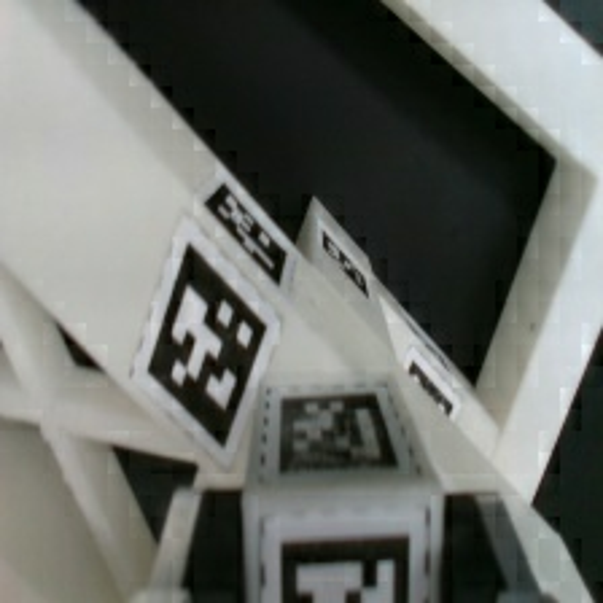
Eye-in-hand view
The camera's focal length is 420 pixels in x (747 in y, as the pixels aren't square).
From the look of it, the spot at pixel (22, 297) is 10.7 centimeters from the camera.
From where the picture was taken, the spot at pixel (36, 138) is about 9.3 centimeters away.
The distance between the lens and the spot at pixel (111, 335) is 9.9 centimeters.
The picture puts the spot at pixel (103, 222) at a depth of 9.6 centimeters.
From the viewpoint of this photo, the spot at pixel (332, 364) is 9.8 centimeters away.
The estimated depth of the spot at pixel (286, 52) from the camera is 17.9 centimeters.
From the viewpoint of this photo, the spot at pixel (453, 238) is 18.8 centimeters away.
